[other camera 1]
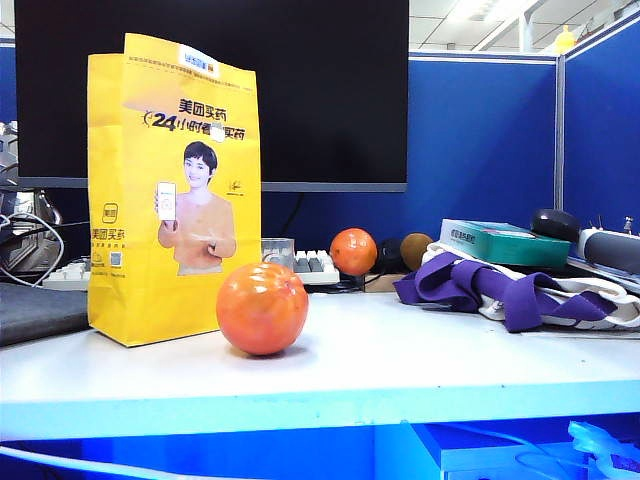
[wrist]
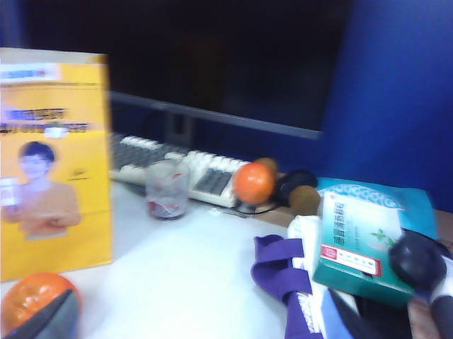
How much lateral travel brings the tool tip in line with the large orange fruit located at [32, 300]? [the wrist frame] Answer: Left: 18.8 cm.
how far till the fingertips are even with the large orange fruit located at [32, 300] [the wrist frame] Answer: About 13.6 cm.
